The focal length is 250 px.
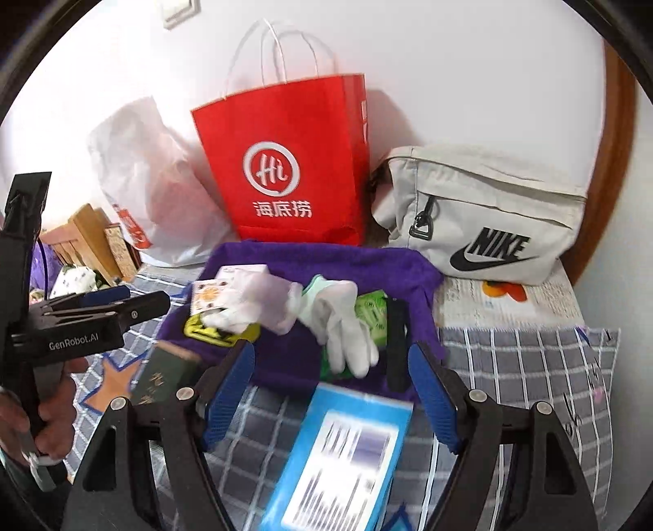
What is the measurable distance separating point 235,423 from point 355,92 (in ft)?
1.385

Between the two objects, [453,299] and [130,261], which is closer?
[453,299]

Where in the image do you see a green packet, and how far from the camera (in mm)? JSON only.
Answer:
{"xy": [372, 314], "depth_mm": 294}

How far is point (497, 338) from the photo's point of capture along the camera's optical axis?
0.273 meters

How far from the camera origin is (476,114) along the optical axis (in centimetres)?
28.9

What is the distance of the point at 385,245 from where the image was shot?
0.411m

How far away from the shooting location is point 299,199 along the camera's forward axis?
340 mm

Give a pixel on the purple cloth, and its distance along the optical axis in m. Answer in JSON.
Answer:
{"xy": [285, 359], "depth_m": 0.288}

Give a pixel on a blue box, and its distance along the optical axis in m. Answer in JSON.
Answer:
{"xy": [347, 457], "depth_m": 0.163}

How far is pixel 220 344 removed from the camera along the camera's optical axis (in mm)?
291

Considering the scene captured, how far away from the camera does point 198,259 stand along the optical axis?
0.413m

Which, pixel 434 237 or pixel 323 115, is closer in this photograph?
pixel 323 115

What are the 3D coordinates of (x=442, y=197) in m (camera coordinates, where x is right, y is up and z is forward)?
(0.141, 0.103, 0.286)

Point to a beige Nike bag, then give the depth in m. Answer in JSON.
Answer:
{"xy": [489, 221], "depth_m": 0.274}

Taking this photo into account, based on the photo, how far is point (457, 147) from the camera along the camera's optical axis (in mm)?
297

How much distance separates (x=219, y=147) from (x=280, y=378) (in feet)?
1.042

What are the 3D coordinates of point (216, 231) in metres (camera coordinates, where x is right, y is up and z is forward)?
(-0.209, 0.085, 0.418)

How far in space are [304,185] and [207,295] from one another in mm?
199

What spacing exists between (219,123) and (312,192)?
17.0 cm

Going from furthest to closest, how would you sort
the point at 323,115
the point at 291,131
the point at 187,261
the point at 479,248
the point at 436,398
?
the point at 187,261 → the point at 479,248 → the point at 291,131 → the point at 323,115 → the point at 436,398

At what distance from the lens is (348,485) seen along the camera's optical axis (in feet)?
0.480
